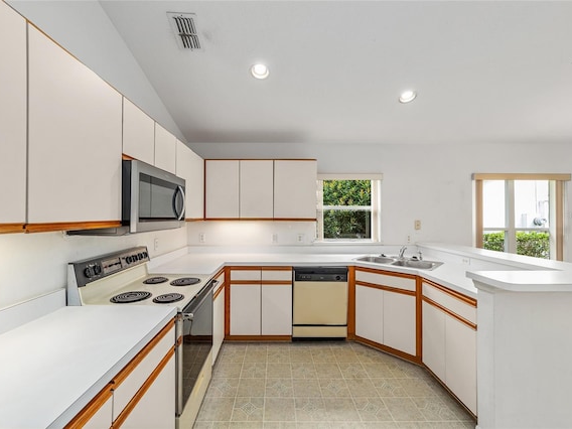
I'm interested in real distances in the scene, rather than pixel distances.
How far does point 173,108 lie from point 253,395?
272cm

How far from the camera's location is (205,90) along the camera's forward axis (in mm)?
2583

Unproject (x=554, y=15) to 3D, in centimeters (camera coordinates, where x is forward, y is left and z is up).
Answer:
(195, -184, 137)

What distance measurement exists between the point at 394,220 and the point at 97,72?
3.27m

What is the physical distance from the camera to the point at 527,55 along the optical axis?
7.38 feet

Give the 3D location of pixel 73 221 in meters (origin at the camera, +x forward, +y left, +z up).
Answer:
(1.10, 0.86, -0.03)

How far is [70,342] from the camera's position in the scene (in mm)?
1024

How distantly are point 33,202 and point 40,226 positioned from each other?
9 centimetres

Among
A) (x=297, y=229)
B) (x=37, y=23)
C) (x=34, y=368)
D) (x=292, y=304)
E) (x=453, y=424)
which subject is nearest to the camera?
(x=34, y=368)

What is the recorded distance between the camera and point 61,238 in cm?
146

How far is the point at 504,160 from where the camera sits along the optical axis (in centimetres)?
355

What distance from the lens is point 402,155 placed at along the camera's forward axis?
3.52 meters

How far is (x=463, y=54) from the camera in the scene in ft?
7.29

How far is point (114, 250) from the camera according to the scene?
1.95 m

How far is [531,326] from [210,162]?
9.69 feet

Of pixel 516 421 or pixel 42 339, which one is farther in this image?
pixel 516 421

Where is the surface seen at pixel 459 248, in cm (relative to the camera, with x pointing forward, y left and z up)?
(292, -180, -35)

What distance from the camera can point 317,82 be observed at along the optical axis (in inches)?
98.4

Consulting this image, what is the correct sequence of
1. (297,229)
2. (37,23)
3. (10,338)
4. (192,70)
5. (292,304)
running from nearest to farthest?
(10,338)
(37,23)
(192,70)
(292,304)
(297,229)

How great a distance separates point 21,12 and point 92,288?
1416 mm

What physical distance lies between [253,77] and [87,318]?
7.12 ft

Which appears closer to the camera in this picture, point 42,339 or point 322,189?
point 42,339

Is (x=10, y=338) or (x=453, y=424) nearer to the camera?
(x=10, y=338)
